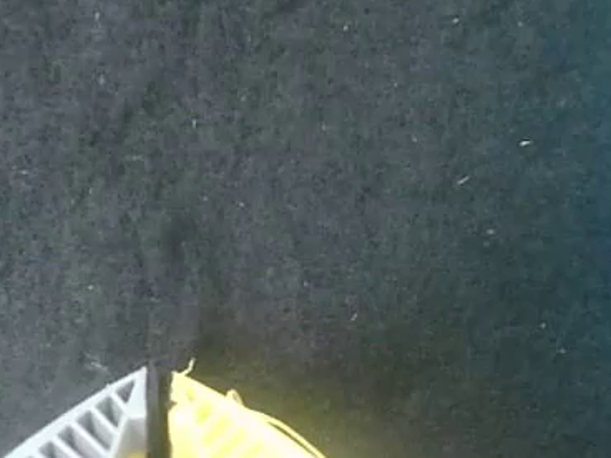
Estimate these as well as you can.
The z-distance from the camera to the point at (x=575, y=105) is 0.155m.
The Euclidean distance from the point at (x=575, y=105) to the point at (x=215, y=158) measures 0.071m.
From the lens, the point at (x=215, y=2) is about 0.154m away.
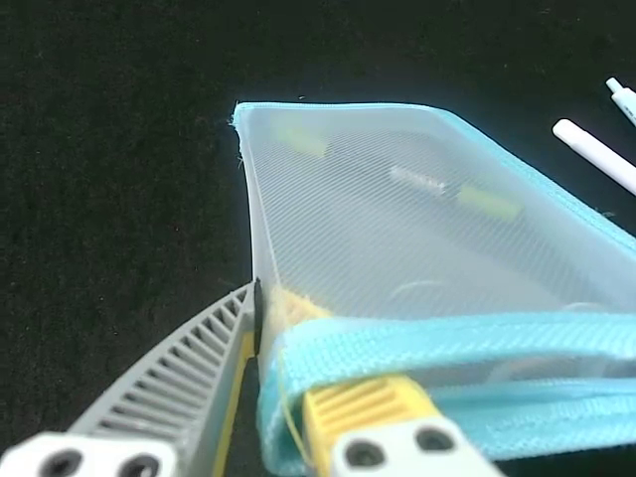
The z-distance from the camera to the point at (x=494, y=443) is 0.105m.
The Euclidean distance from the point at (x=382, y=45) to the point at (x=494, y=443) measures 0.279m.
From the lens, the point at (x=564, y=120) is about 0.288m away.
